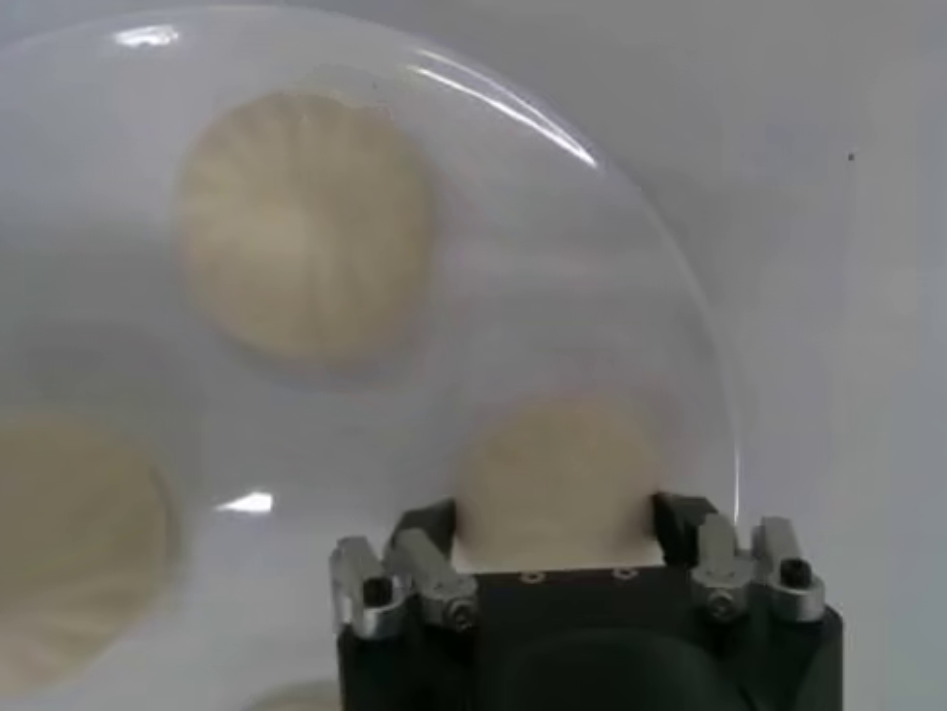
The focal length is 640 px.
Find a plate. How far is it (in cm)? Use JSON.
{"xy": [51, 319], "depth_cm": 19.3}
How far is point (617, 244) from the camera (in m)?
0.24
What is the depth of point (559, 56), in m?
0.25
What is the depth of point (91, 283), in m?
0.20
